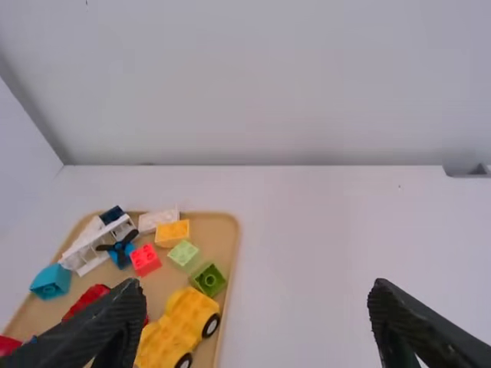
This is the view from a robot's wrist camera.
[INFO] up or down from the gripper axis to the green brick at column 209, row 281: down
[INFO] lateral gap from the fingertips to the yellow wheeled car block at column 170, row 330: left by 0.089 m
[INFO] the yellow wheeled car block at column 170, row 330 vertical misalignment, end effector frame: down by 0.210 m
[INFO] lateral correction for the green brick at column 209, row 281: left
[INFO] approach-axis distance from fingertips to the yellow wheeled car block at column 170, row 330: 0.152 m
